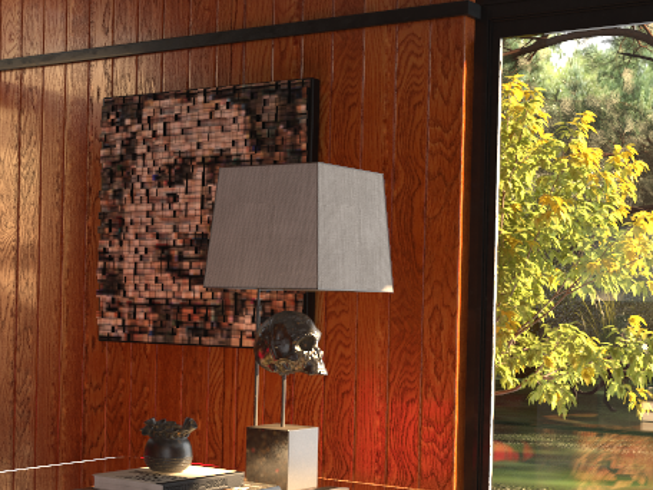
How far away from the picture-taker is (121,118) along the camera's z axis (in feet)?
14.8

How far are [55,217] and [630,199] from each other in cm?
220

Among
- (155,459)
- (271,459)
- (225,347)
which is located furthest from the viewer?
(225,347)

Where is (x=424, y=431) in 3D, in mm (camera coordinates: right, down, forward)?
(299, 569, 3842)

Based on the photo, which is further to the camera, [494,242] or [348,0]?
[348,0]

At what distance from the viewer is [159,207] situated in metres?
4.38

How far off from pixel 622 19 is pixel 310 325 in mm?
1421

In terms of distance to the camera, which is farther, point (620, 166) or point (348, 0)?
point (348, 0)

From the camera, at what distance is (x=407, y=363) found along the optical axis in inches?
153

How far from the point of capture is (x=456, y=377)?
3.79 metres

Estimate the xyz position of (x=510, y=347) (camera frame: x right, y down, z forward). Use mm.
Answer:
(550, 307, 3788)

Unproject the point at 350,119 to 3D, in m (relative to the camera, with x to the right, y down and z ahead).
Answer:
(0.07, -0.39, 4.05)

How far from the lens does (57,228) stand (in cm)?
475

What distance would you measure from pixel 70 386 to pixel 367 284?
83.8 inches

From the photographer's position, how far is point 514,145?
3.81 m

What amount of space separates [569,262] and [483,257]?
0.27m

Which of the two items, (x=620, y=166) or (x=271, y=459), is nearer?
(x=271, y=459)

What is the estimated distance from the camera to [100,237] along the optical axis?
455 cm

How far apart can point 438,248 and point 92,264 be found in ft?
4.72

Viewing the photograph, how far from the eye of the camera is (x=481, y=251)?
384 cm

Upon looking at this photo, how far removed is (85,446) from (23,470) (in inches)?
61.1

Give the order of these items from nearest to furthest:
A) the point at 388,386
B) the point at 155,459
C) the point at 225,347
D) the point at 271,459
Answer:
the point at 155,459, the point at 271,459, the point at 388,386, the point at 225,347

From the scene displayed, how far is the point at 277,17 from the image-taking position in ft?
13.9
